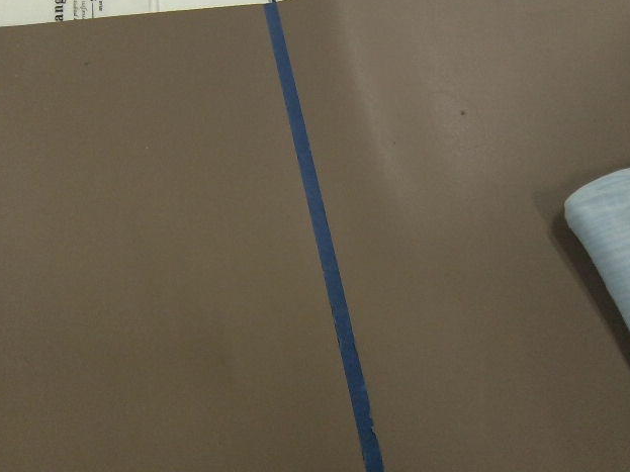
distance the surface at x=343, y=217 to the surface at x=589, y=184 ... 16.8 centimetres.
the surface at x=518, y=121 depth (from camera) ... 34.2 centimetres.
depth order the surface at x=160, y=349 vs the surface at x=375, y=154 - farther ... The surface at x=375, y=154.
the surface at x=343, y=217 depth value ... 30.4 centimetres.
